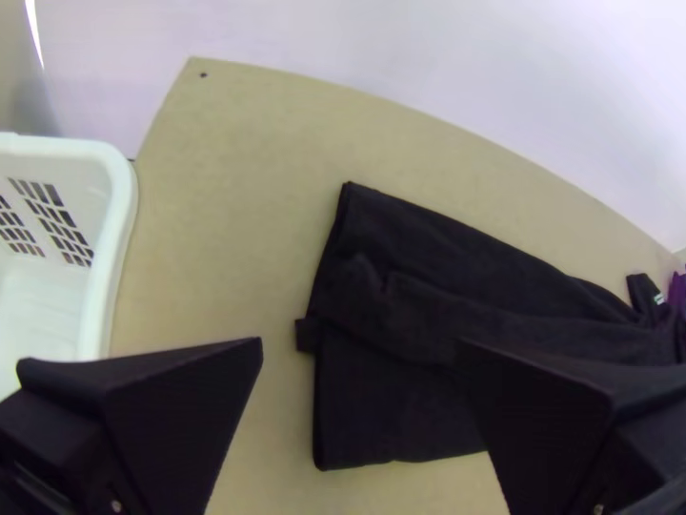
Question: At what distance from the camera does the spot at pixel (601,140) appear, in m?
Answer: 0.435

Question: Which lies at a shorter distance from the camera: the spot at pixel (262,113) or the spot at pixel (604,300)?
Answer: spot at pixel (262,113)

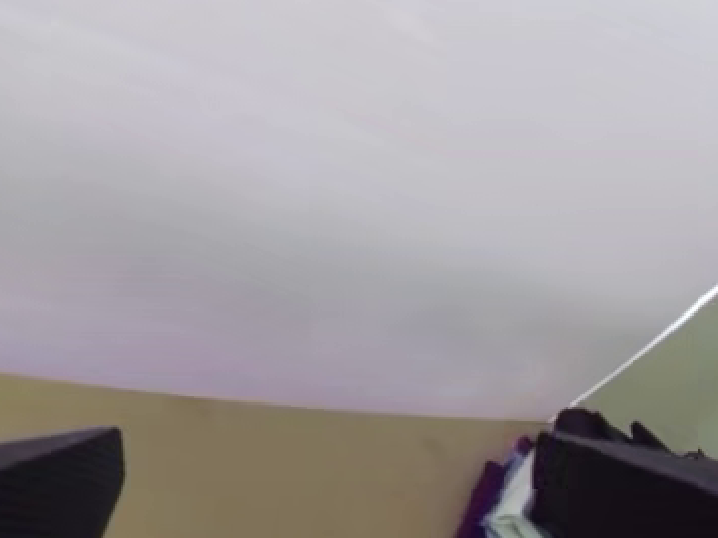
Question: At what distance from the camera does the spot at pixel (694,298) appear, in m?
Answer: 1.141

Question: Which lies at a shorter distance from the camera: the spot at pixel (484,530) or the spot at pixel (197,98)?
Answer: spot at pixel (197,98)

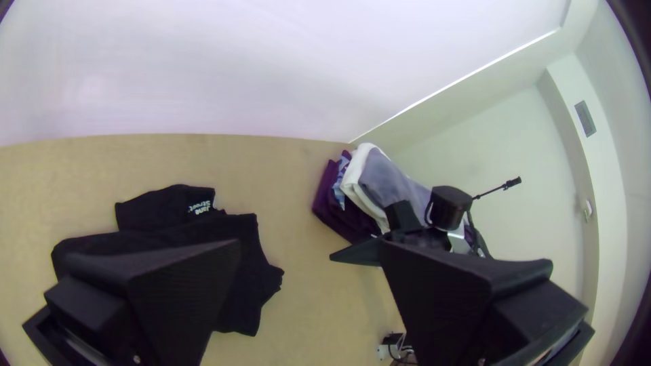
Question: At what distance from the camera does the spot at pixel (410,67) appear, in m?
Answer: 0.663

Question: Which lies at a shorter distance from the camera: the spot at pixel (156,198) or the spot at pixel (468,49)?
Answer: spot at pixel (156,198)

